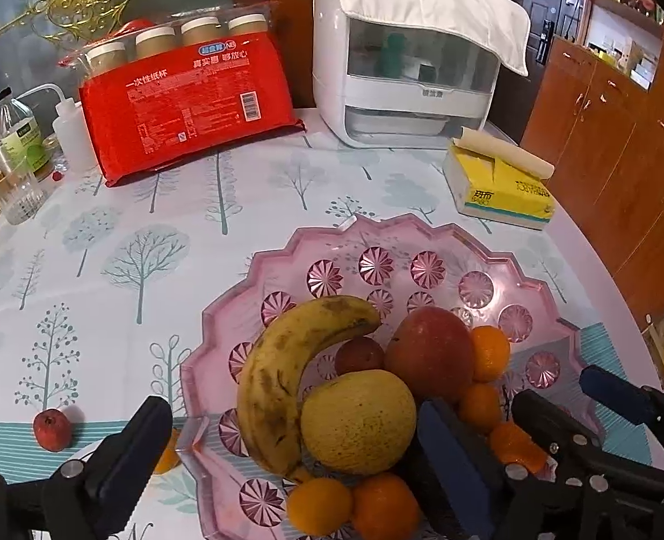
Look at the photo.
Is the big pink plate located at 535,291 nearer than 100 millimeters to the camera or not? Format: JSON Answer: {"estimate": false}
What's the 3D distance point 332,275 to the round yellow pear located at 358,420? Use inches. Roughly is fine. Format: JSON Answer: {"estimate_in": 5}
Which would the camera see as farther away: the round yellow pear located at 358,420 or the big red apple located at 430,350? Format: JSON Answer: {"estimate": "big red apple"}
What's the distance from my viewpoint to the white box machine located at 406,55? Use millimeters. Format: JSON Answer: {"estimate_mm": 358}
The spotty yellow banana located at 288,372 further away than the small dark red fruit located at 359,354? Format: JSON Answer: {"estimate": false}
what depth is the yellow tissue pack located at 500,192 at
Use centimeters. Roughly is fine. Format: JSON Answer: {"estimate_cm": 35}
